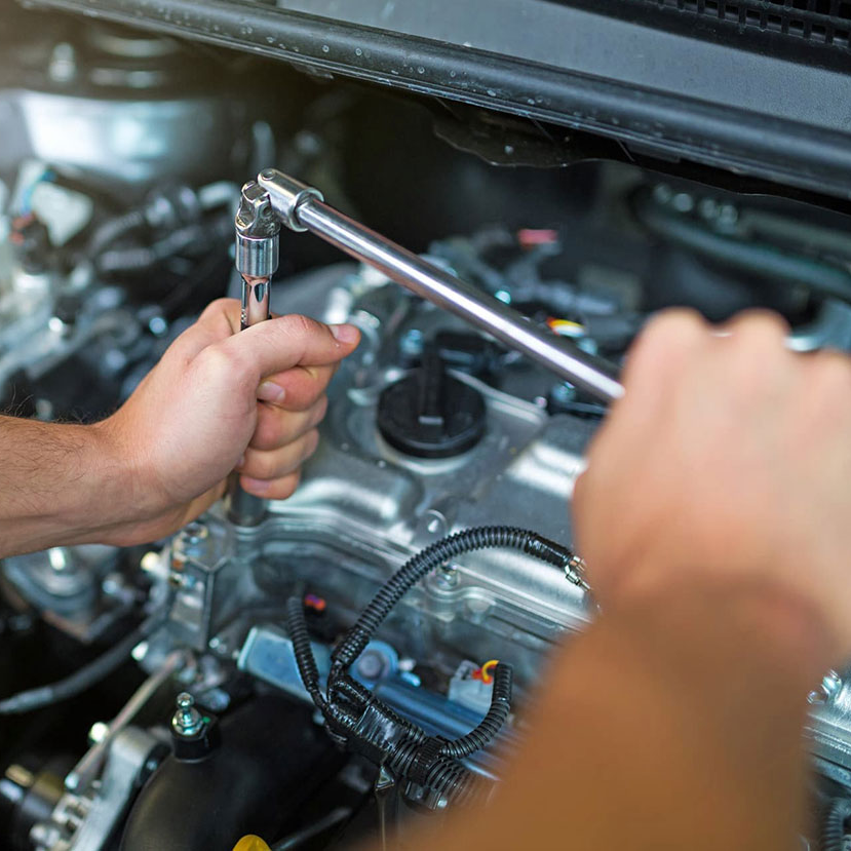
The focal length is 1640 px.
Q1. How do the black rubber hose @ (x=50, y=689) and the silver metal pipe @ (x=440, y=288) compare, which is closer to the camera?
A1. The silver metal pipe

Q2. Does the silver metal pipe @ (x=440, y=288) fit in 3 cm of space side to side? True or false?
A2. True

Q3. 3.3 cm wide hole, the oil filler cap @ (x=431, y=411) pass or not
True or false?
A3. False

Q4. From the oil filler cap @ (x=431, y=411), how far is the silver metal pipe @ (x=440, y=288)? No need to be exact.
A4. 15 cm

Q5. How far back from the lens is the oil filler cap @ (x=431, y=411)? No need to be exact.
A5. 97 cm

